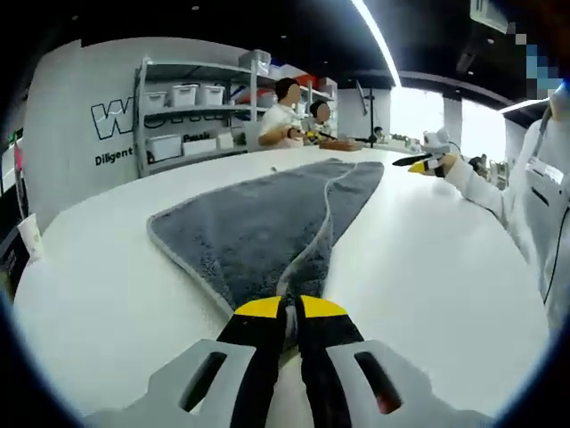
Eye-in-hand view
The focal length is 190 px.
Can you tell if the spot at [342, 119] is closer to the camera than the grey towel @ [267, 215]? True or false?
false
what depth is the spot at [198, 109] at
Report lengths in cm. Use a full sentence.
The spot at [198, 109] lies at roughly 166.8 centimeters from the camera.
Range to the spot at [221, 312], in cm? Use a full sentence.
The distance from the camera to the spot at [221, 312] is 11.8 centimeters.
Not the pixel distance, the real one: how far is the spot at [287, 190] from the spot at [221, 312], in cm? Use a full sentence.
The distance from the spot at [287, 190] to the spot at [221, 312] is 26.4 centimeters.
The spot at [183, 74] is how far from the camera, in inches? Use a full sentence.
The range from the camera to the spot at [183, 74] is 64.5 inches.
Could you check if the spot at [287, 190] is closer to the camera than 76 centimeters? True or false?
true
